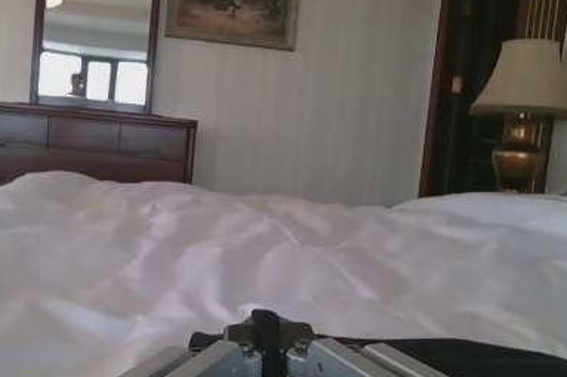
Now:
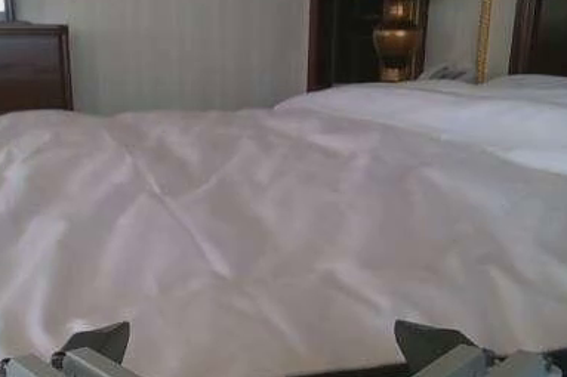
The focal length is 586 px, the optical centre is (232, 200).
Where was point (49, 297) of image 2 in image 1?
[219, 290]
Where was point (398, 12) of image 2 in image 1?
[520, 135]
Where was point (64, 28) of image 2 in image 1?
[194, 123]
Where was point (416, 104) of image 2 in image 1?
[543, 211]
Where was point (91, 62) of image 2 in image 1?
[211, 158]
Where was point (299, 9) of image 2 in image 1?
[416, 128]
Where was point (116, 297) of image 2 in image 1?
[276, 299]
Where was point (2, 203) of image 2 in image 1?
[159, 233]
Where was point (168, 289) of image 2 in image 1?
[322, 300]
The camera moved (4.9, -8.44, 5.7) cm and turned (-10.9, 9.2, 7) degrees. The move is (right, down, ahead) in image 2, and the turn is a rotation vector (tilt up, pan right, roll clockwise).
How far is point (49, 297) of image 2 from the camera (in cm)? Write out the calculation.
Match in image 1: (219, 290)
Lens distortion: small
Without the rotation = (219, 290) rotated by (10.9, -9.2, -7) degrees = (129, 185)
Disparity in y = 185 − 297 = -112 px
Pixels from centre = 185 − 200 = -15 px
Depth = (focal length × move down − pixels from centre × move ahead) / disparity = (586 × (-8.44) − (-15) × 5.7) / (-112) = (-4945.84 − (-85.5)) / (-112) = -4860.34 / (-112) = 43.4 cm
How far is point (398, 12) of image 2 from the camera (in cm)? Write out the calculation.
Match in image 1: (520, 135)
Lens distortion: small
Without the rotation = (520, 135) rotated by (10.9, -9.2, -7) degrees = (404, -3)
Disparity in y = -3 − 12 = -15 px
Pixels from centre = -3 − 200 = -203 px
Depth = (focal length × move down − pixels from centre × move ahead) / disparity = (586 × (-8.44) − (-203) × 5.7) / (-15) = (-4945.84 − (-1157.1)) / (-15) = -3788.74 / (-15) = 252.6 cm
